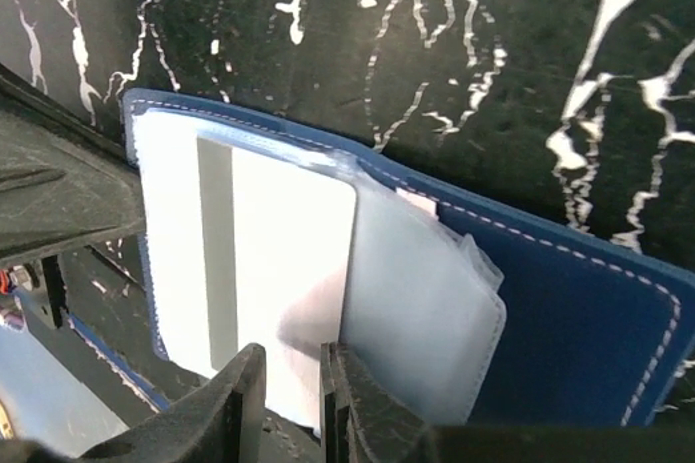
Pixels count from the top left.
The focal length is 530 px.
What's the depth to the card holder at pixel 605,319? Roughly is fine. 11 centimetres
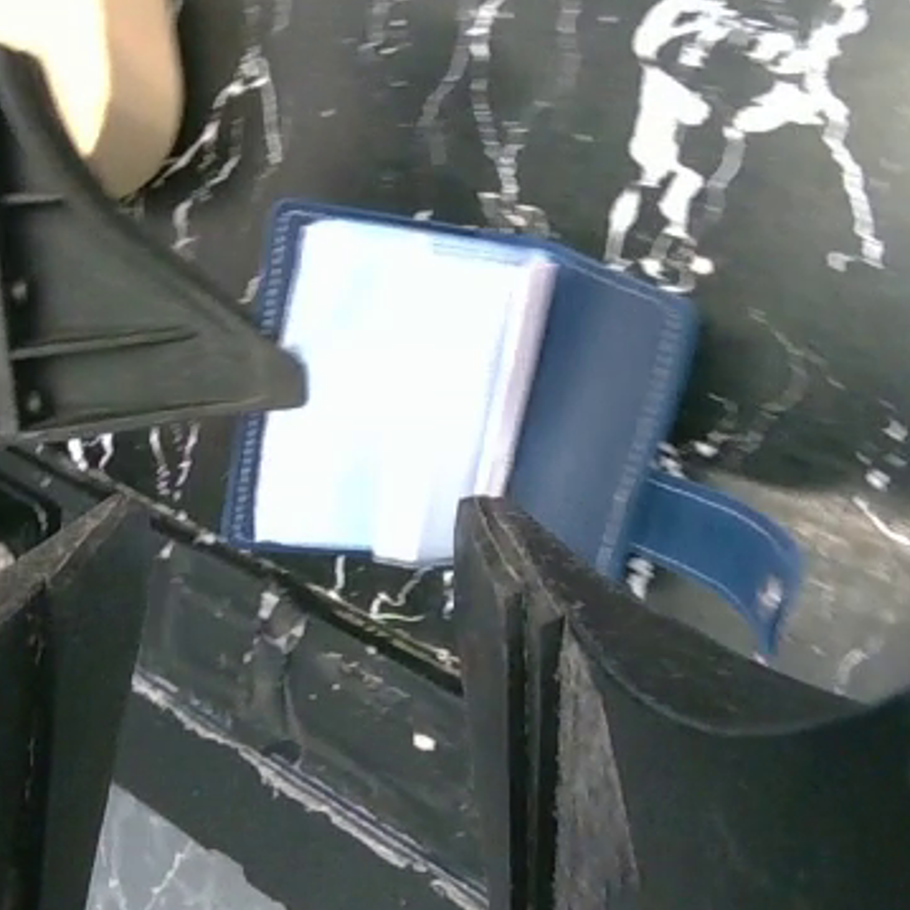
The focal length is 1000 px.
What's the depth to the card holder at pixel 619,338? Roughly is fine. 25 centimetres
